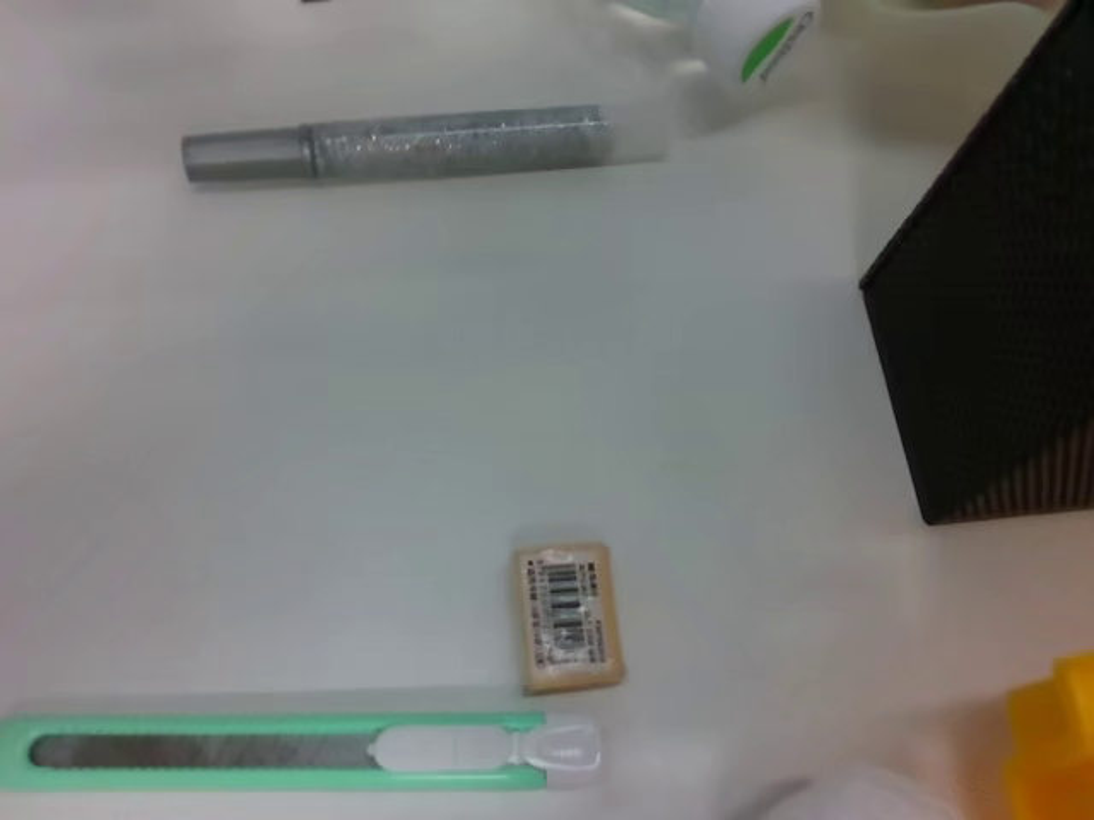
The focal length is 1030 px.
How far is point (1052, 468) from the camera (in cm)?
22.7
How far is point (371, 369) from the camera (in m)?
0.264
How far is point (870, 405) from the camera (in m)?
0.276
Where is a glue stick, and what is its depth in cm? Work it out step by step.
Position in the image: (404, 144)
Opposite edges: (186, 162), (667, 132)
Span in pixels = √((667 - 186)² + (162 - 132)²) = 482 px
Physical span ≈ 13.3 cm
Depth = focal length × physical span / span in pixels = 1030 × 13.3 / 482 = 28.4 cm
